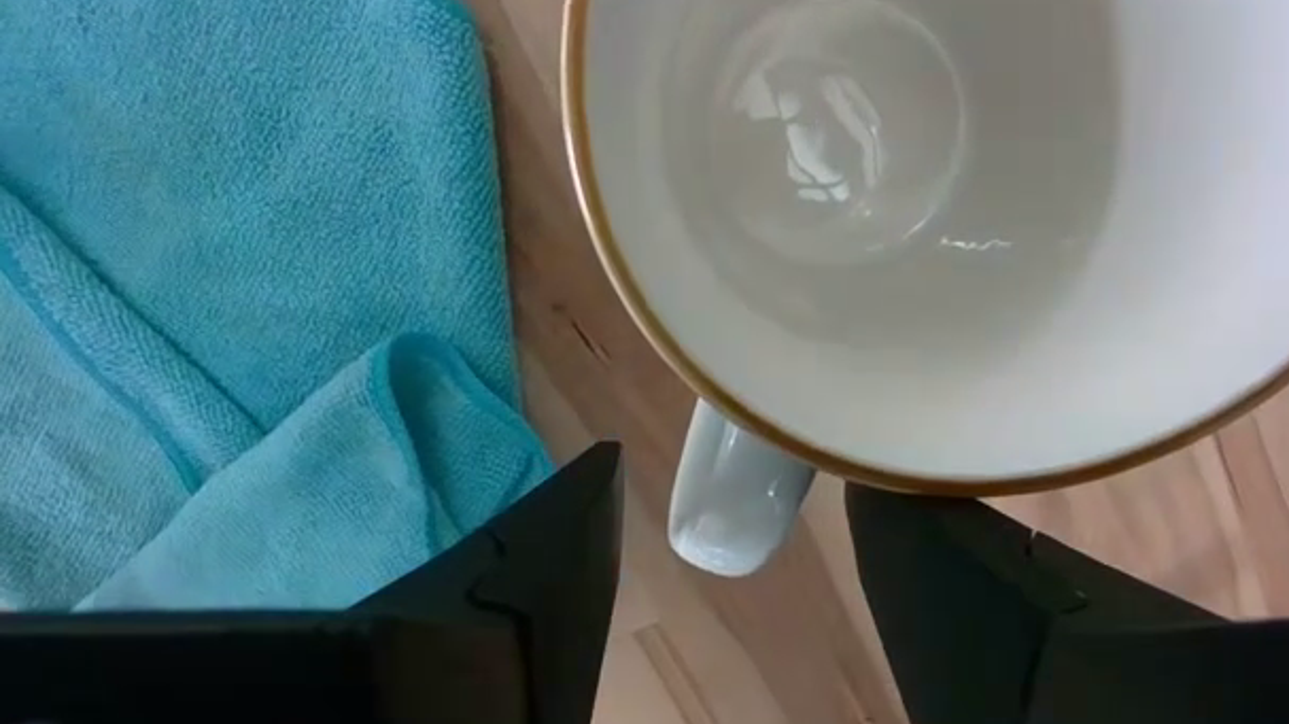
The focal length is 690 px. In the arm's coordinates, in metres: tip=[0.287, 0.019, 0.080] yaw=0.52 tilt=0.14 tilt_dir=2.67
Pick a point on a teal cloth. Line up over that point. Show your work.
Teal cloth: at (234, 289)
Going straight down, the gripper lands at: (745, 357)
Offset right in the picture: about -0.144 m
Offset up in the picture: about 0.019 m
Picture right, in the arm's axes = (cos(yaw), sin(yaw)) = (cos(0.52), sin(0.52)) = (0.868, 0.497)
Picture up, in the arm's axes = (-sin(yaw), cos(yaw)) = (-0.497, 0.868)
Move = offset right * picture right + offset up * picture up = -0.144 * (0.868, 0.497) + 0.019 * (-0.497, 0.868) = (-0.134, -0.055) m
Target = tip + move = (0.287, 0.019) + (-0.134, -0.055) = (0.153, -0.036) m
Length of the move = sqrt((-0.134)^2 + (-0.055)^2) = 0.145 m
Lined up already (within 0.02 m)? 0.145 >= 0.02, so no
